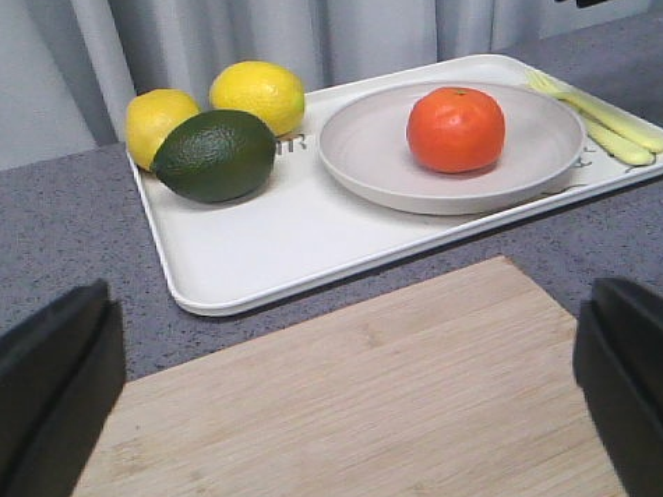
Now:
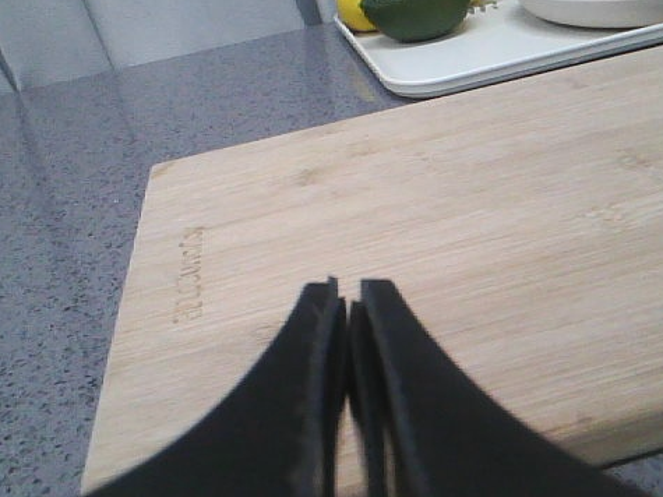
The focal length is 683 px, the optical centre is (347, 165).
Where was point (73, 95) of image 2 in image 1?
out of view
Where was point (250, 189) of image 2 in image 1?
out of view
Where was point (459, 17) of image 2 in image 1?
[264, 175]
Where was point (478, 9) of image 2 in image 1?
[285, 145]
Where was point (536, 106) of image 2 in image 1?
[330, 380]
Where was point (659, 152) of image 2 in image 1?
[448, 496]
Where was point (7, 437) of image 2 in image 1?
out of view
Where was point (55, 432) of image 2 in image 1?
out of view
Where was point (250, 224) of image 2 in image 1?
out of view
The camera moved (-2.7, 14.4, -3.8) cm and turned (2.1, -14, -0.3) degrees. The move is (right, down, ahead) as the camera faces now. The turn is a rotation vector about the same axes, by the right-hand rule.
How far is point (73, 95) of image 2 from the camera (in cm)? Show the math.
Same point in image 1: out of view, so can't triangulate
Estimated depth ≈ 59.8 cm
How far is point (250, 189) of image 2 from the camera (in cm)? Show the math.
Same point in image 1: out of view, so can't triangulate
Estimated depth ≈ 32.2 cm
